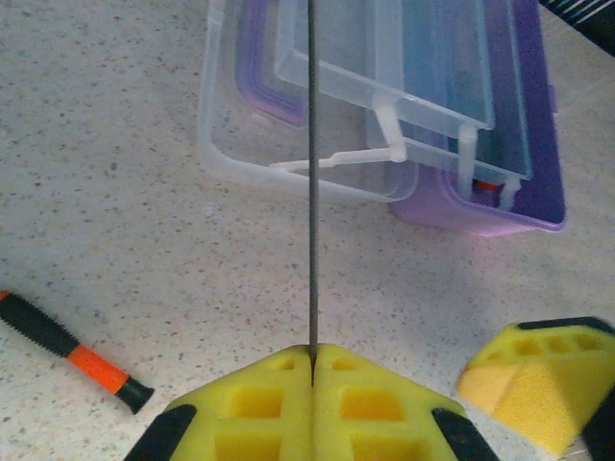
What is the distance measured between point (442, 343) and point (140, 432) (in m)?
0.242

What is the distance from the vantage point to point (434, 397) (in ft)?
0.216

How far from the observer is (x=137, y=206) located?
9.18 inches

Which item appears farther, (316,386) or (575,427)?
(575,427)

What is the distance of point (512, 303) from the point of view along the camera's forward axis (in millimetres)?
379

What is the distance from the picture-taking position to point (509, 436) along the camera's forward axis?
34.0cm

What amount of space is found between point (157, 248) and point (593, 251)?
518 mm

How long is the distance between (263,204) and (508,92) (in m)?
0.207

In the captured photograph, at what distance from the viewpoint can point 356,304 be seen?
0.292m

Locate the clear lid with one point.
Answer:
(240, 143)

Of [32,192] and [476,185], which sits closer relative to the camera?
[32,192]

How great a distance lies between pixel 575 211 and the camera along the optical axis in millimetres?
471

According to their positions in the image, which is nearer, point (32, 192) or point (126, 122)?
point (32, 192)

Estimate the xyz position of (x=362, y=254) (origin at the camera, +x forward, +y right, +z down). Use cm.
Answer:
(30.5, 4.5, 2.0)

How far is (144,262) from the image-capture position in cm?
22.9

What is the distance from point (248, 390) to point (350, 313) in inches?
8.86

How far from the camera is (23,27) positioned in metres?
0.224

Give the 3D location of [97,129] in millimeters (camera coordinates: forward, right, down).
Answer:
(231, -131, -63)
